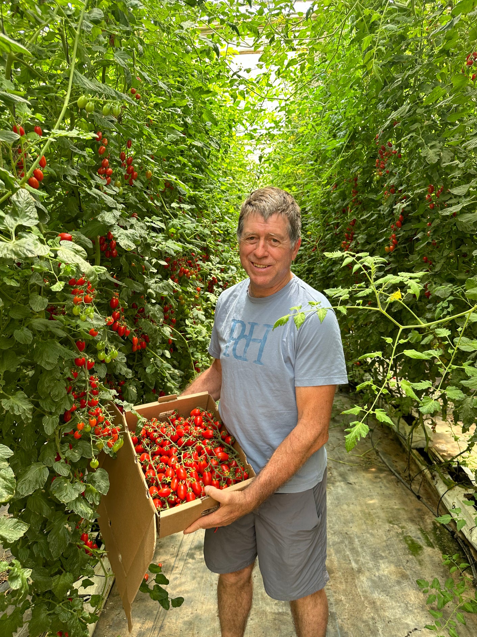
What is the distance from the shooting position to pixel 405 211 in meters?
2.39

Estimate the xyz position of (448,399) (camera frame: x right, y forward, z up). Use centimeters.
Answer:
(97, 201, -38)

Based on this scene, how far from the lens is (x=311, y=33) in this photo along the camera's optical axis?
234 cm

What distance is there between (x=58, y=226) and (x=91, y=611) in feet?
5.52

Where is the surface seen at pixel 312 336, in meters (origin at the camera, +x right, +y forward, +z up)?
(0.25, 1.45, -0.06)

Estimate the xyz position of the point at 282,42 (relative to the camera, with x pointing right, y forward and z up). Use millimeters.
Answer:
(294, 2850, 1820)

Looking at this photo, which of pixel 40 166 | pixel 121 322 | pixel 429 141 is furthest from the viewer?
pixel 429 141

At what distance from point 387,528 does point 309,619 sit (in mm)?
1065

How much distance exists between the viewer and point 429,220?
2020 mm

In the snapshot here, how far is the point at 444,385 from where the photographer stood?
223 cm

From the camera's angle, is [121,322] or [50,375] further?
[121,322]

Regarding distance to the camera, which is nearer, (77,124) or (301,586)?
(77,124)

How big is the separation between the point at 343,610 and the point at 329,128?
3.24 m

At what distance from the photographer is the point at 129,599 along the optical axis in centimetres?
120

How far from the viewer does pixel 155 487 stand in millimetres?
1233

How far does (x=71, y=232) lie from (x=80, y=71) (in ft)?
1.63

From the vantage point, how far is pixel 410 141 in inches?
75.3

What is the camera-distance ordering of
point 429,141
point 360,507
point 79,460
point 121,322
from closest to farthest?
point 79,460 → point 121,322 → point 429,141 → point 360,507

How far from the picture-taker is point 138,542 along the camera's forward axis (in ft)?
3.84

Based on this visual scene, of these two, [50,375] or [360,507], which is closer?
[50,375]

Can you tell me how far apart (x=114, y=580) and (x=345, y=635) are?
1.12 metres

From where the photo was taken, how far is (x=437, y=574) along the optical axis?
2.16 meters

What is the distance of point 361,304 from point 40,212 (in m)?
2.09
